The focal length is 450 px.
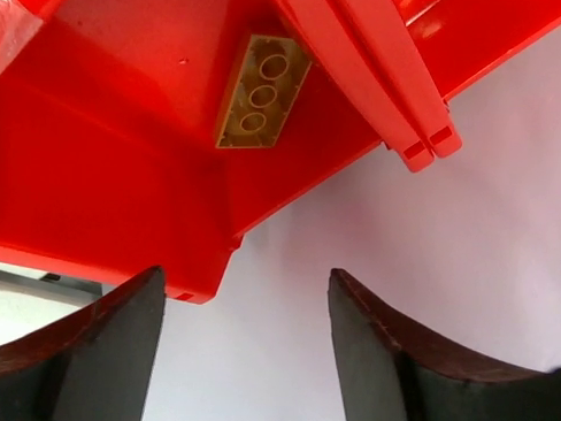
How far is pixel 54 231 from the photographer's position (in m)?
0.146

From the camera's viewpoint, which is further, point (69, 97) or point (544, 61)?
point (544, 61)

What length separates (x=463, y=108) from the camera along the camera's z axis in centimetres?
22.8

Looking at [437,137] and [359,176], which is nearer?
[437,137]

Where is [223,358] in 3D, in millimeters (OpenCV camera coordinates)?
(-32, 83, 251)

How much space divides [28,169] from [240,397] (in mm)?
157

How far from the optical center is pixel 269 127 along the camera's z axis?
22.4 cm

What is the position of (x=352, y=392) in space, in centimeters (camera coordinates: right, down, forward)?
(1.7, 4.5, 11.0)

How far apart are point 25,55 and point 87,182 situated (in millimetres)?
51

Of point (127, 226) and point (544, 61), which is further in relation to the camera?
point (544, 61)

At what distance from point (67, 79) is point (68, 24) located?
23 millimetres

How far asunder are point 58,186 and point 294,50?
0.361 feet

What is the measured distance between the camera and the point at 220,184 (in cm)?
24.7

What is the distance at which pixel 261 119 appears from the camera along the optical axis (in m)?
0.219

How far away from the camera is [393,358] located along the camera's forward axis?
77mm

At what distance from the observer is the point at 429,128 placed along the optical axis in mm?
150

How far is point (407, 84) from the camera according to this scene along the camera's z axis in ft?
0.420

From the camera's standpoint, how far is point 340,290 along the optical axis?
0.411 feet

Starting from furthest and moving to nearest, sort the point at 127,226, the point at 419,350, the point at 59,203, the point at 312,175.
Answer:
the point at 312,175 → the point at 127,226 → the point at 59,203 → the point at 419,350

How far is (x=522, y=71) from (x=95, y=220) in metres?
0.203

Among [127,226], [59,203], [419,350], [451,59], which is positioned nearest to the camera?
[419,350]

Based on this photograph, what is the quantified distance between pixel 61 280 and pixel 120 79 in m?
0.181

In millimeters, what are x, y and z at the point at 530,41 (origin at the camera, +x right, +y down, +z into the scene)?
(103, -69, 190)
